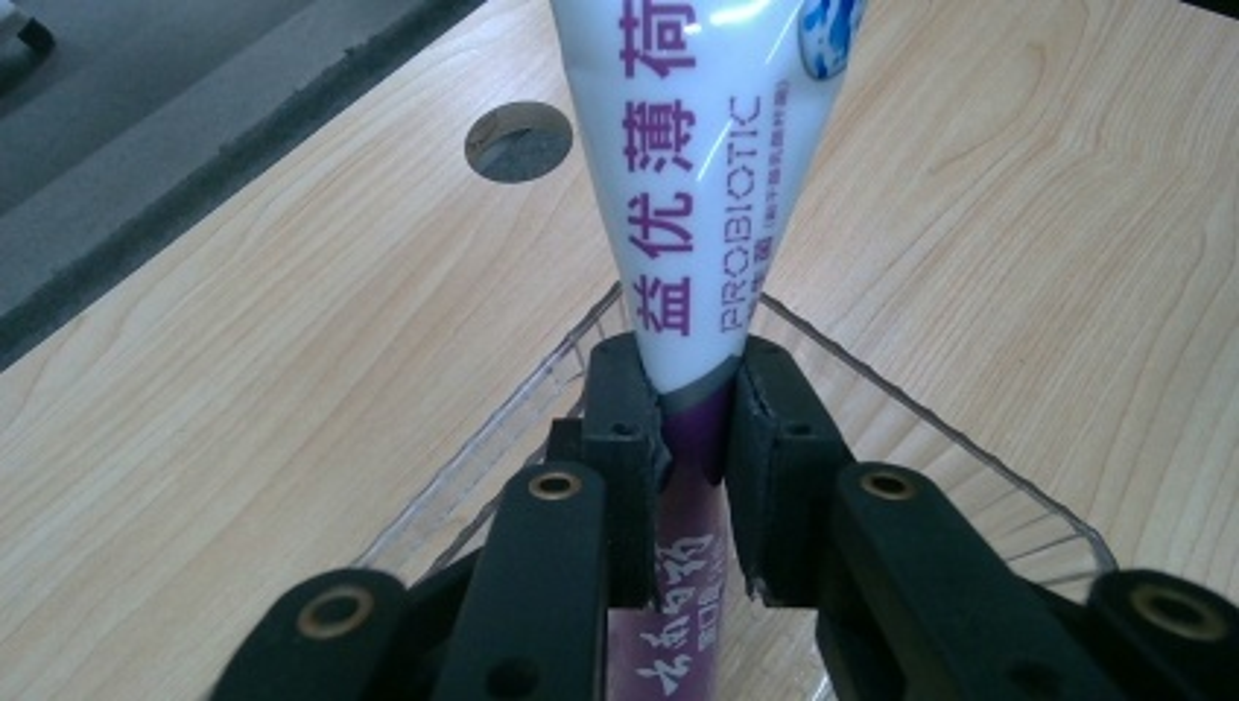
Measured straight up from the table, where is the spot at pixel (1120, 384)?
It's 0.000 m up.
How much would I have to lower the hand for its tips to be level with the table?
The drop is 0.104 m.
